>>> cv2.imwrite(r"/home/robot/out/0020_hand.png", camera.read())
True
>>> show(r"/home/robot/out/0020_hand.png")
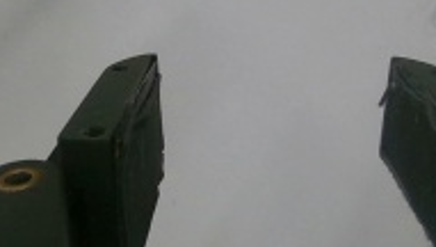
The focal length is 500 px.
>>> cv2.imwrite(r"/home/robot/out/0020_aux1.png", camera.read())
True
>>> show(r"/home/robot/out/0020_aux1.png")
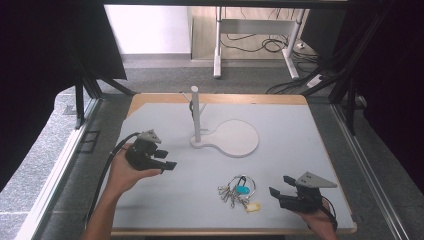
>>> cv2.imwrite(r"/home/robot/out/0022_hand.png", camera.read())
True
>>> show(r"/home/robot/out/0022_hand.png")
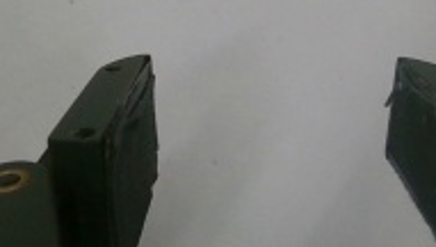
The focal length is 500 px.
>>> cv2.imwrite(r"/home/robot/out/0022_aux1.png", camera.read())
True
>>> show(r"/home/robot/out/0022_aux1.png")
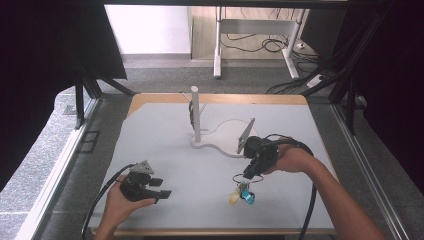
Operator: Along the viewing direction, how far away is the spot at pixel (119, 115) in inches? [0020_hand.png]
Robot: 3.3 inches
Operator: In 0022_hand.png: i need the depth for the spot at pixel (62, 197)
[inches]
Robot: 3.1 inches
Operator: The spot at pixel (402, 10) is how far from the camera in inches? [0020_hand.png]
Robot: 10.0 inches
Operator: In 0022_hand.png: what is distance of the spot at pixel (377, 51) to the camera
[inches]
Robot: 6.8 inches
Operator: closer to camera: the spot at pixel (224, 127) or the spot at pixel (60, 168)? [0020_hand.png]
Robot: the spot at pixel (60, 168)
